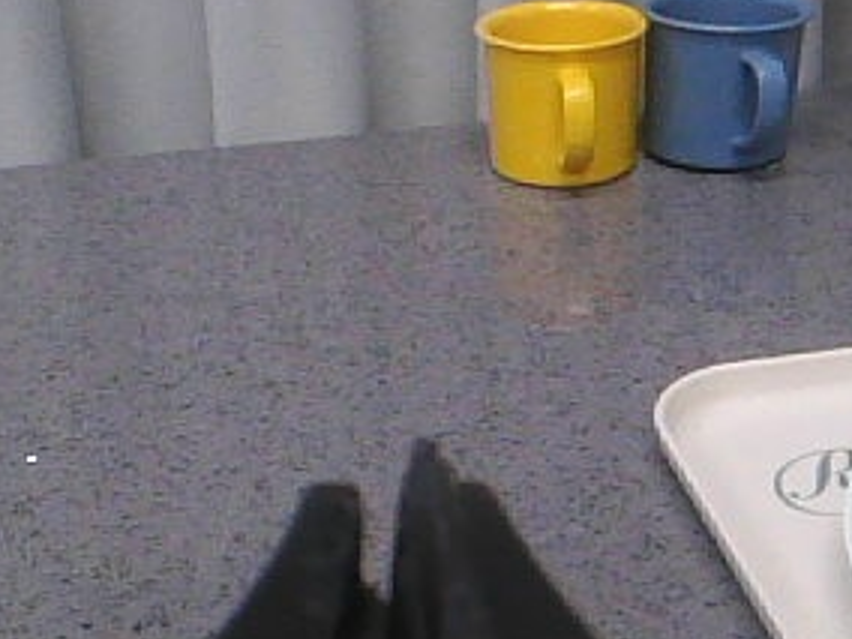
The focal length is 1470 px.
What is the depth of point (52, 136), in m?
0.720
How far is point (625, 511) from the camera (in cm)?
42.7
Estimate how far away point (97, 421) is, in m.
0.492
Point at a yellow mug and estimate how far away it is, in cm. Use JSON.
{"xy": [565, 55], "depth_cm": 62.6}
